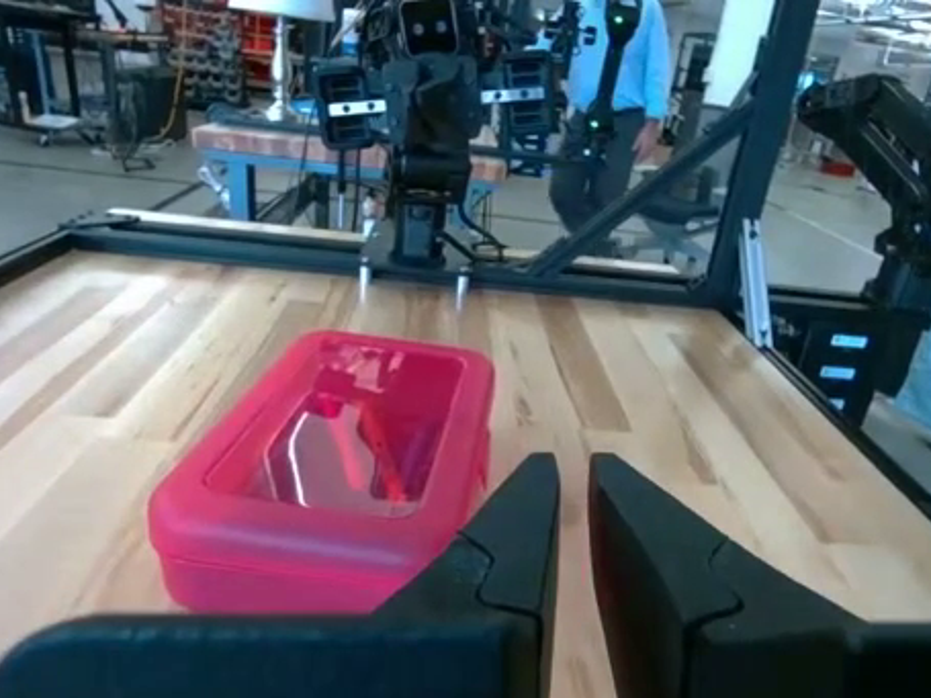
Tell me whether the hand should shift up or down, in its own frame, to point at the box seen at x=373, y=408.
down
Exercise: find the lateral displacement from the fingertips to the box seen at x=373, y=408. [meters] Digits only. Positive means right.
-0.112
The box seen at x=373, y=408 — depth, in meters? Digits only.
0.456
